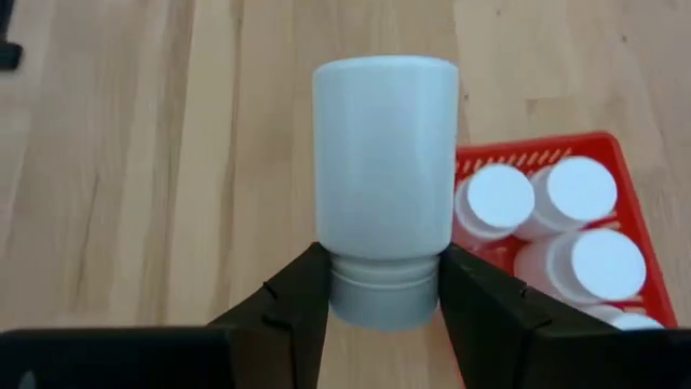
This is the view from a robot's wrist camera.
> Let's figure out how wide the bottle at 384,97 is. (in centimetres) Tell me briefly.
The real width of the bottle at 384,97 is roughly 3.7 cm.
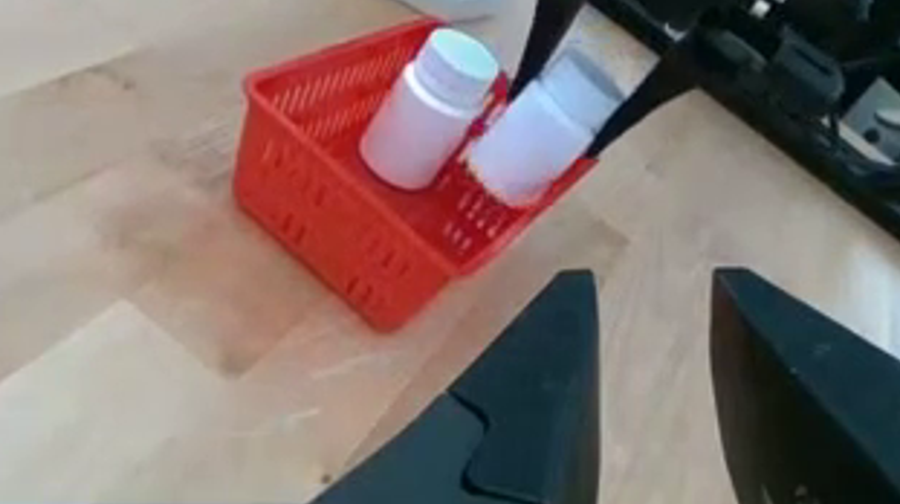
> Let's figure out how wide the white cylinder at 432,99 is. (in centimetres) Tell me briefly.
The real width of the white cylinder at 432,99 is roughly 3.8 cm.
